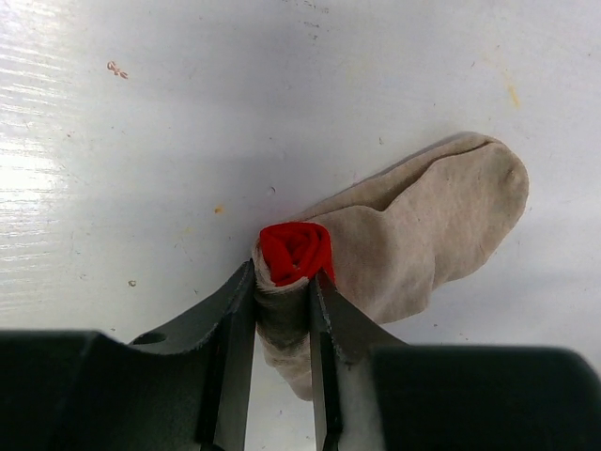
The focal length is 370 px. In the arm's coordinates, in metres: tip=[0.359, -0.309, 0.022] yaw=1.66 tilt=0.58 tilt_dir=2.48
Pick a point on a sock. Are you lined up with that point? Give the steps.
Sock: at (443, 223)
Where the gripper would land: (284, 271)
Gap right in the picture: about 0.084 m
Gap up in the picture: about 0.005 m
Picture right, in the arm's axes = (cos(yaw), sin(yaw)) = (cos(1.66), sin(1.66)) = (-0.089, 0.996)
Picture up, in the arm's axes = (-sin(yaw), cos(yaw)) = (-0.996, -0.089)
Move = gap right * picture right + gap up * picture up = 0.084 * (-0.089, 0.996) + 0.005 * (-0.996, -0.089) = (-0.012, 0.083) m
New position = tip + move = (0.359, -0.309) + (-0.012, 0.083) = (0.347, -0.226) m
Distance to move = sqrt((-0.012)^2 + 0.083^2) = 0.084 m
Lined up (within 0.02 m)? 0.084 >= 0.02, so no
